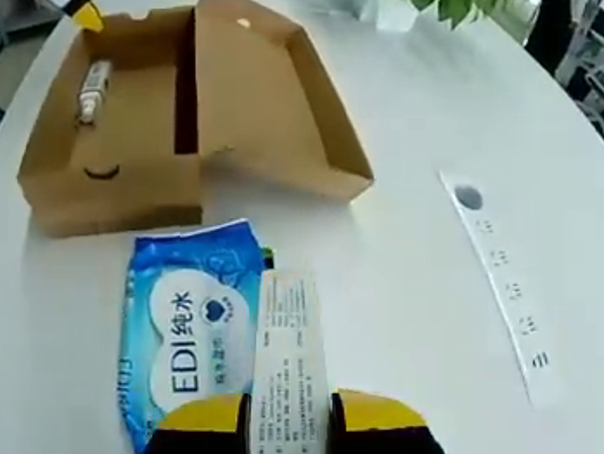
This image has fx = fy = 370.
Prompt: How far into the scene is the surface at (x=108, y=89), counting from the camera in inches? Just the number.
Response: 16

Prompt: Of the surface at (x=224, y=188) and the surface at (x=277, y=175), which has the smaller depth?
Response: surface at (x=277, y=175)

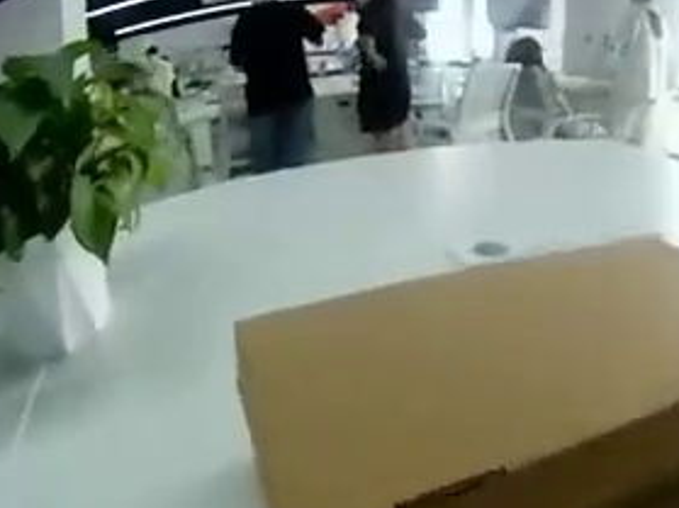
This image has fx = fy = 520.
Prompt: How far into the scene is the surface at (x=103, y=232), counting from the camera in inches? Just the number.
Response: 15

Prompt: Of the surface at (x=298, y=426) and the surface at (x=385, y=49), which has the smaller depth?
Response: surface at (x=298, y=426)

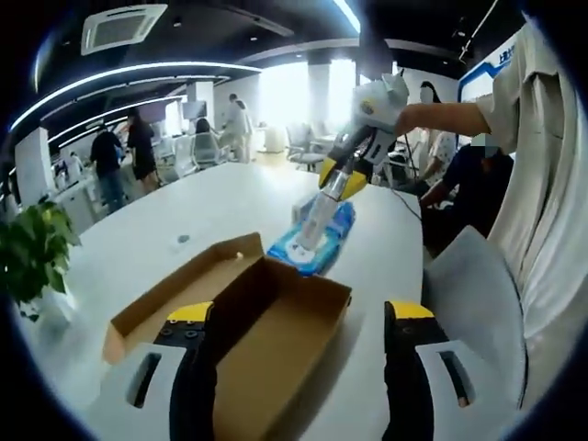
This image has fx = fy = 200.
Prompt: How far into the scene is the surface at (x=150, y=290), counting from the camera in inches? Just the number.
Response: 10

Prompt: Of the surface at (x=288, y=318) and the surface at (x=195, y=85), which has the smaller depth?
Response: surface at (x=288, y=318)

